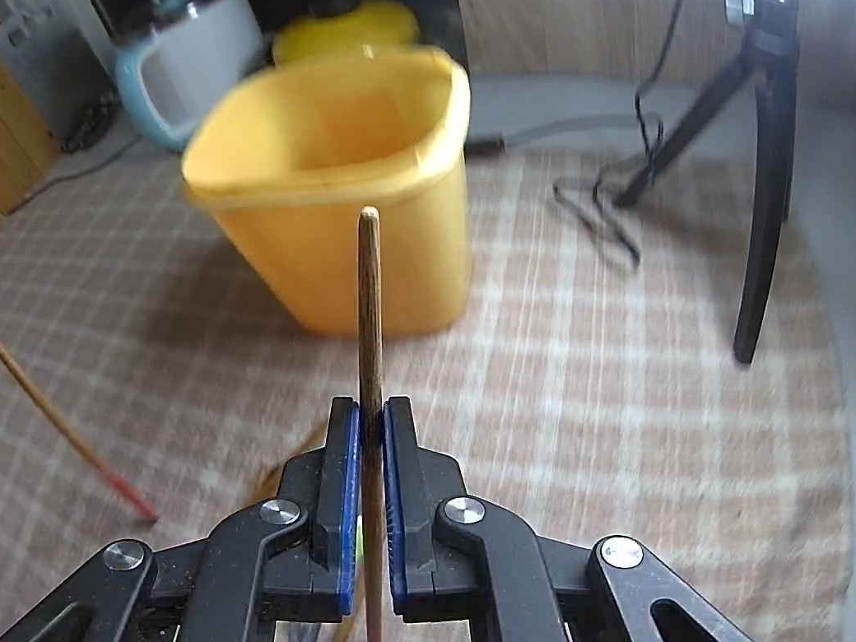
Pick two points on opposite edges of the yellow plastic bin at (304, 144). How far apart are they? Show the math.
Real size: about 17.2 cm
Edges: (325, 56), (326, 333)
Apparent size = sqrt((326 - 325)^2 + (333 - 56)^2) = 277 px
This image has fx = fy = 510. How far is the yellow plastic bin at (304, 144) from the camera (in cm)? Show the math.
Depth = focal length * real size / apparent size = 510 * 17.2 / 277 = 31.7 cm
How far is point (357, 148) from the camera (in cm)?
32.1
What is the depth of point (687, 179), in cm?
33.8
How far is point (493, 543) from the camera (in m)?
0.07
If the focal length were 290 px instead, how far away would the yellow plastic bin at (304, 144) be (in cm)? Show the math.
Depth = focal length * real size / apparent size = 290 * 17.2 / 277 = 18.0 cm
